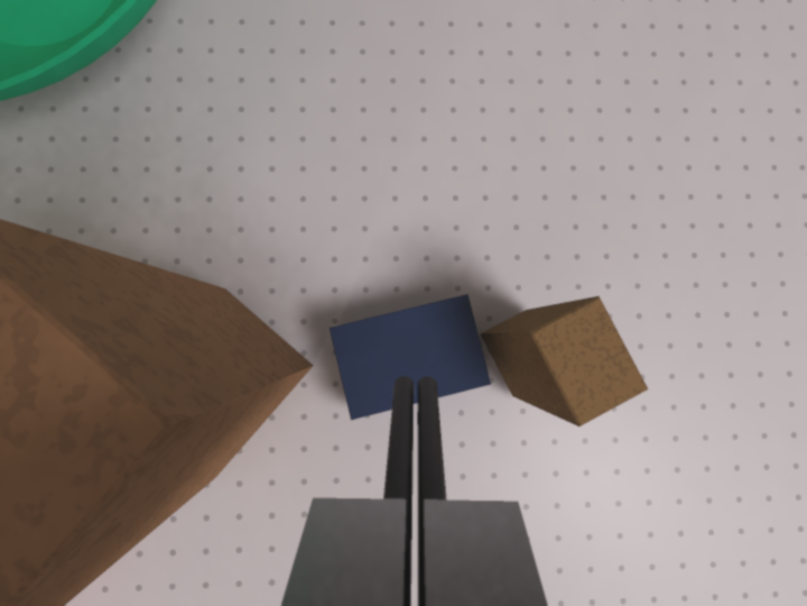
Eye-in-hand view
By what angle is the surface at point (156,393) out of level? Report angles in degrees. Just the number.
90
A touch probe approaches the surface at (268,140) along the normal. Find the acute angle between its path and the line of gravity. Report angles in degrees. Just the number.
0
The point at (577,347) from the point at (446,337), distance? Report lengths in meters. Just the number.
0.064
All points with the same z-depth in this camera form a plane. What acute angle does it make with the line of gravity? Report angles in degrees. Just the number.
85
